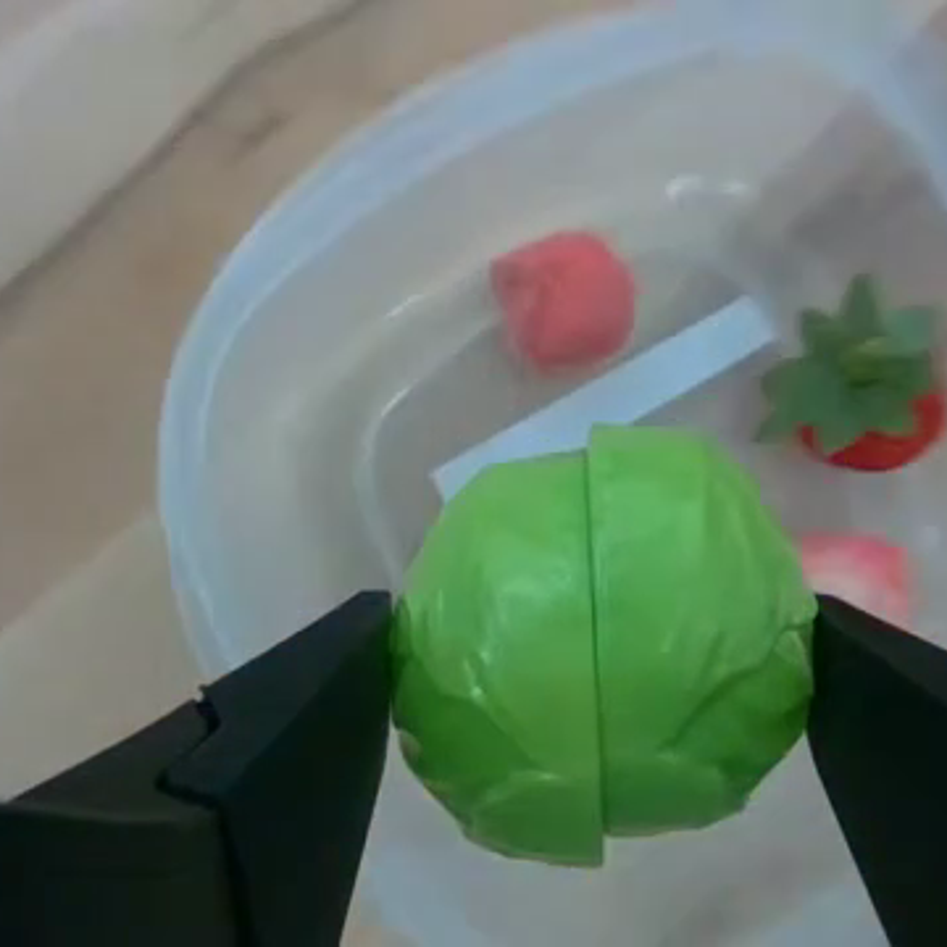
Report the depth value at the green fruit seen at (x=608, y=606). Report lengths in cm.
~8.9 centimetres
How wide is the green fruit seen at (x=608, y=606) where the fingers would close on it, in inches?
~1.9 inches
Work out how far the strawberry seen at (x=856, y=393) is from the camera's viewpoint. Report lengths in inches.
~6.7 inches
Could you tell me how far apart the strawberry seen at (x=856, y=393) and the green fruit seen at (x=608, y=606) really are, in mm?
~105 millimetres
